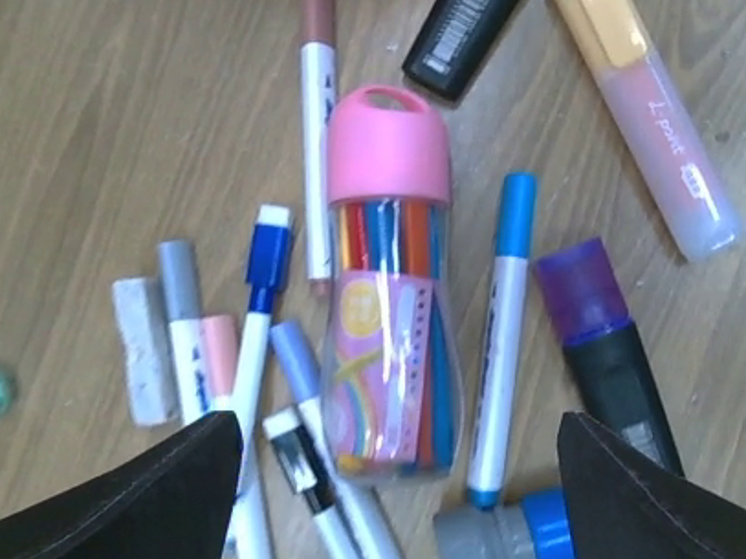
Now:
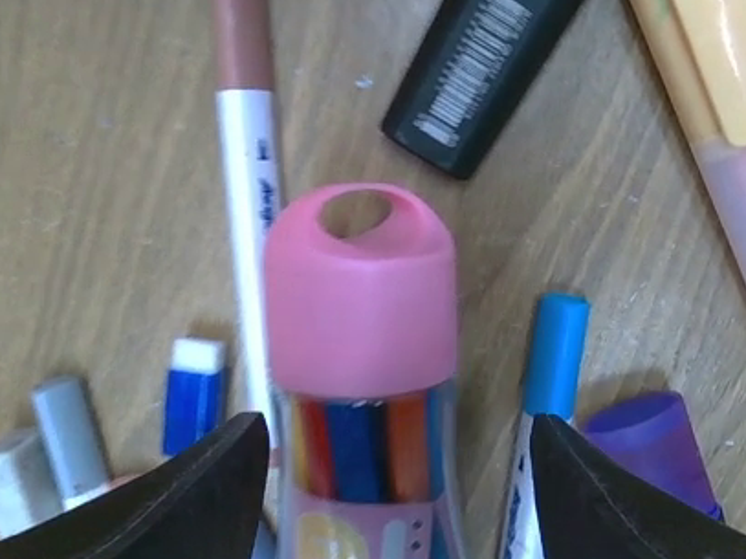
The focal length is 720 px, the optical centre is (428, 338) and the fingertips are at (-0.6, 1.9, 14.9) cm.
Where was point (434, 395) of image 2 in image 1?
[434, 210]
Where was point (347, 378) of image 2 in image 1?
[380, 182]
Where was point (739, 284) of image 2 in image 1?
[635, 170]
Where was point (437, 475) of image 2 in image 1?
[435, 265]
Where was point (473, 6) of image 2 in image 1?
out of view
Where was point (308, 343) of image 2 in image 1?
[356, 161]
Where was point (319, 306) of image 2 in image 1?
[364, 140]
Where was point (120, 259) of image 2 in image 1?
[226, 160]
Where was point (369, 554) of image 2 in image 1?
[390, 307]
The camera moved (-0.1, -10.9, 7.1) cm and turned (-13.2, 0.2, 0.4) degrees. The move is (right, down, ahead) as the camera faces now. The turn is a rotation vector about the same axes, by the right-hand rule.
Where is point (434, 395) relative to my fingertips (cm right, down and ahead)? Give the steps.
Match in image 1: (434, 210)
Lens distortion: small
Without the rotation = (434, 210) rotated by (13.2, -0.2, -0.4) degrees = (430, 28)
Disparity in y = 28 - 395 = -367 px
Pixels from centre = 28 - 338 = -310 px
Depth = (focal length × move down - pixels from centre × move ahead) / disparity = (720 × (-10.9) - (-310) × 7.1) / (-367) = (-7848 - (-2201)) / (-367) = -5647 / (-367) = 15.4 cm
Right of the camera = (x - centre x) × depth / focal length = (434 - 428) × 15.4 / 720 = 0.1 cm
Down from the camera = (y - centre y) × depth / focal length = (395 - 338) × 15.4 / 720 = 1.2 cm
From the fingertips = (right, down, depth) - fingertips = (0.1, 1.2, 15.4) - (-0.6, 1.9, 14.9) = (0.7, -0.7, 0.5) cm
Between the fingers? maybe
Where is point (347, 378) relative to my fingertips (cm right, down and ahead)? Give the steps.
Match in image 1: (380, 182)
Lens distortion: small
Without the rotation = (380, 182) rotated by (13.2, -0.2, -0.4) degrees = (372, -4)
Disparity in y = -4 - 378 = -382 px
Pixels from centre = -4 - 338 = -342 px
Depth = (focal length × move down - pixels from centre × move ahead) / disparity = (720 × (-10.9) - (-342) × 7.1) / (-382) = (-7848 - (-2428.2)) / (-382) = -5419.8 / (-382) = 14.2 cm
Right of the camera = (x - centre x) × depth / focal length = (347 - 428) × 14.2 / 720 = -1.6 cm
Down from the camera = (y - centre y) × depth / focal length = (378 - 338) × 14.2 / 720 = 0.8 cm
From the fingertips = (right, down, depth) - fingertips = (-1.6, 0.8, 14.2) - (-0.6, 1.9, 14.9) = (-1.0, -1.1, -0.7) cm
Between the fingers? maybe
